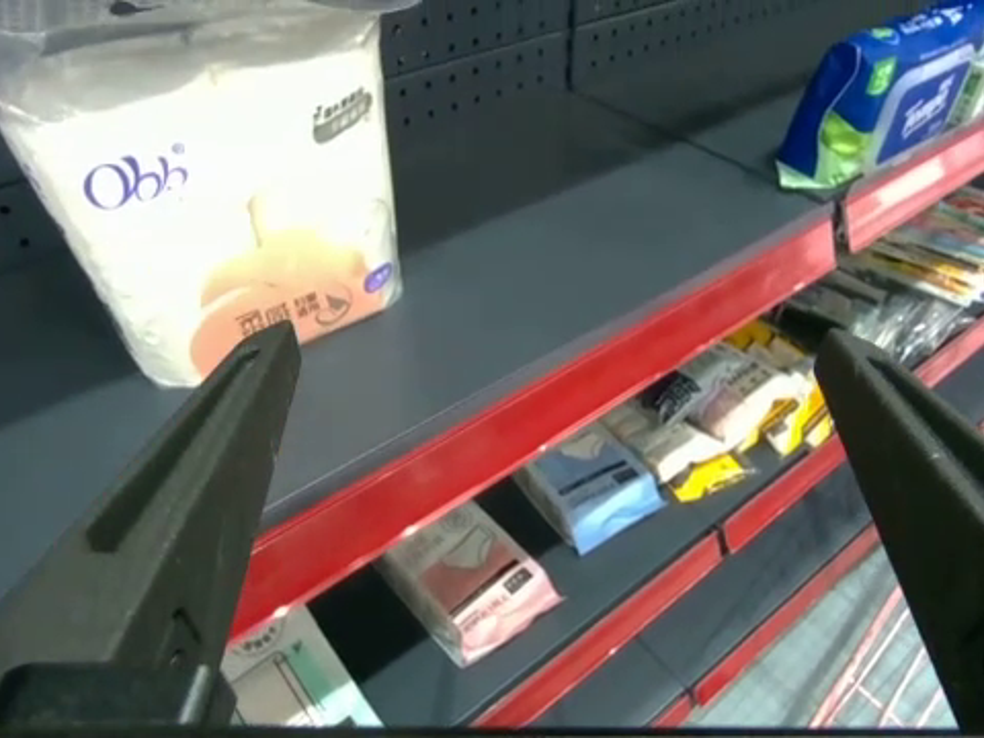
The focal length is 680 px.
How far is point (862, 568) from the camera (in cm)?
124.5
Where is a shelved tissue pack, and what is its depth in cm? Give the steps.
Location: (888, 78)
Edge pixels: (783, 142), (981, 43)
Size in the image = sqrt((981 - 783)^2 + (142 - 43)^2) = 221 px
Real size ≈ 15.7 cm
Depth = focal length * real size / size in the image = 680 * 15.7 / 221 = 48.3 cm
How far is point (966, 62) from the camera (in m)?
0.498
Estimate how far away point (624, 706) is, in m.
1.010
